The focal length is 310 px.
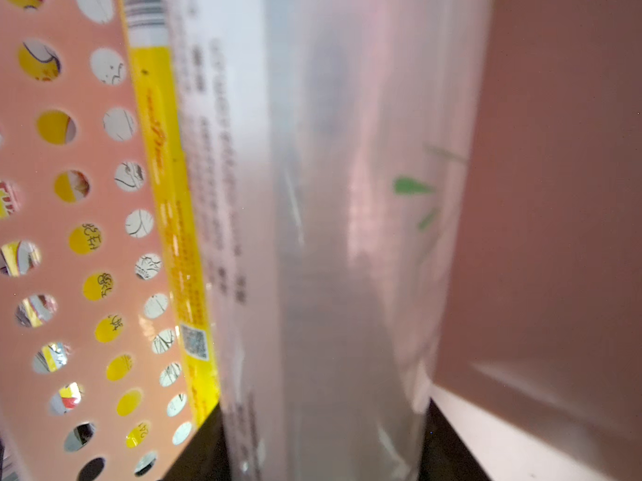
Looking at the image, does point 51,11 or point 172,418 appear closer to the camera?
point 51,11

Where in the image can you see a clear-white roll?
(321, 196)

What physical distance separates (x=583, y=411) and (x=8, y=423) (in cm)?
15.3

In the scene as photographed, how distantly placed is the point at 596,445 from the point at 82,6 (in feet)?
0.558

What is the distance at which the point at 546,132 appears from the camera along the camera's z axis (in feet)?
0.226

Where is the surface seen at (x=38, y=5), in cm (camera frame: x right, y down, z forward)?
(-6.8, -5.3, 7.5)

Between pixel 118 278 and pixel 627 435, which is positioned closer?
pixel 627 435

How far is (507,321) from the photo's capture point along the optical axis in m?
0.085

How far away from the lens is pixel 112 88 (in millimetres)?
89

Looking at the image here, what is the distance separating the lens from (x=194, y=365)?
0.105 m

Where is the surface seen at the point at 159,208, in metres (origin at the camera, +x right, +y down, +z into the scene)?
(-0.046, -0.009, 0.091)

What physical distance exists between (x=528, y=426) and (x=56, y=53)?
0.157m

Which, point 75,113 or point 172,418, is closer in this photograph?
point 75,113

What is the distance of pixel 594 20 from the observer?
0.059 m

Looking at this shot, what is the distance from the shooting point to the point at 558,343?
8.0 cm

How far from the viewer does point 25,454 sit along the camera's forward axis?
0.093 meters

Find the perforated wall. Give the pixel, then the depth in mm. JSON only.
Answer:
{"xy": [28, 244], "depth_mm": 83}

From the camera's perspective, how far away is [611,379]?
76mm
